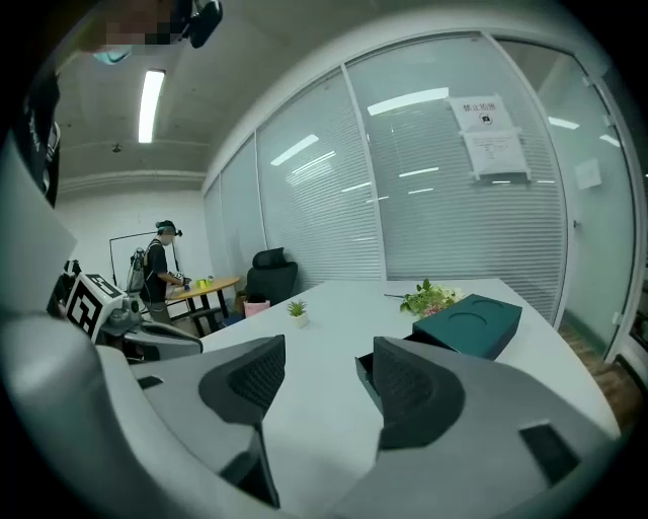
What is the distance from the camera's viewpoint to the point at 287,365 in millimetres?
315

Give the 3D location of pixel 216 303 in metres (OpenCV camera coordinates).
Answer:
(-1.932, 0.725, 2.296)

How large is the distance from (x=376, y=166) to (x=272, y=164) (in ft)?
3.269

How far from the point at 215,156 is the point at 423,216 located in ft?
10.886

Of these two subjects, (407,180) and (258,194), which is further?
(258,194)

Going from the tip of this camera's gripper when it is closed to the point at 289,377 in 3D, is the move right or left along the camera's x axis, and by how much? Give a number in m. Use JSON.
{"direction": "left", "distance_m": 0.073}

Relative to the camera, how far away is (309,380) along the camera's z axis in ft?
0.869

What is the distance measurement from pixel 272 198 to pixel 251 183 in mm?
459

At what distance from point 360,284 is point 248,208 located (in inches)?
59.00

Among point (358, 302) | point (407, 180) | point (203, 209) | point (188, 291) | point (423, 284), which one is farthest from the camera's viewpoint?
point (203, 209)

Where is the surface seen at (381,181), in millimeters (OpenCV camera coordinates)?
(317, -465, 799)

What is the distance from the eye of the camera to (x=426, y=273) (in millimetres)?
748

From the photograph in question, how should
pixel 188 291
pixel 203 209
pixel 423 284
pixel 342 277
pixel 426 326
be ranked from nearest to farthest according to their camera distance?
pixel 426 326 → pixel 423 284 → pixel 342 277 → pixel 188 291 → pixel 203 209

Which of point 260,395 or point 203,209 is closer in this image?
point 260,395

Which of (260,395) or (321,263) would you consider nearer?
(260,395)

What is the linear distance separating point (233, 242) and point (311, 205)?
1460 mm

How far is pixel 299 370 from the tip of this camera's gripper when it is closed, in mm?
273

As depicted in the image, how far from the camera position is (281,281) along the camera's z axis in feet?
3.849

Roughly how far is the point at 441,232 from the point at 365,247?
1.447 ft

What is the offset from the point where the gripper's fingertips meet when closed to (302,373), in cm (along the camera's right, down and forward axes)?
(-4.5, 18.8, 18.0)

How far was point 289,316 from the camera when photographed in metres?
0.581

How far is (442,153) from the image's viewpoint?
1.902 ft

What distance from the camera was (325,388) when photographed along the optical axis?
0.240 m

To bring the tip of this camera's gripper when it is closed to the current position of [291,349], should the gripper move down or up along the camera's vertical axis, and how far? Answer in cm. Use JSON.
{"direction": "down", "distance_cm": 18.3}

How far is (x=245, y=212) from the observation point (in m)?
1.637

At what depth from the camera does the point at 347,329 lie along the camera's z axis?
43.6cm

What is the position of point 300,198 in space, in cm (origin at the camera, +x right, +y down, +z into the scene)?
(-20.6, -50.5, 114.3)
